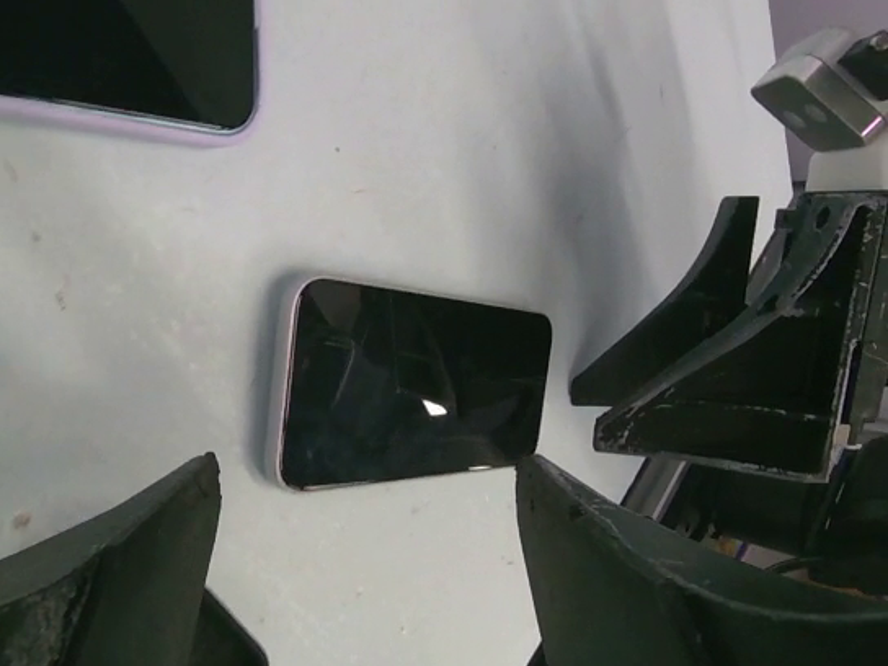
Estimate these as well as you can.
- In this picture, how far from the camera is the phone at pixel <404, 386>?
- Roughly 23.3 cm
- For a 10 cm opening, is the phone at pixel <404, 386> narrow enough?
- Yes
